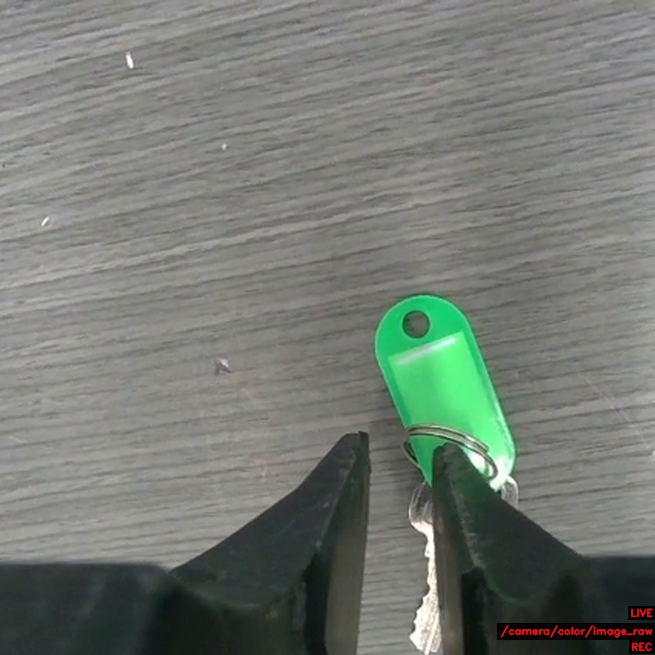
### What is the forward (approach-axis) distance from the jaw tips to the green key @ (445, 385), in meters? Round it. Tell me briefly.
0.01 m from the fingertips.

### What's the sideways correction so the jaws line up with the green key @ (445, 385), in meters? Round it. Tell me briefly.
Best guess: 0.01 m right.

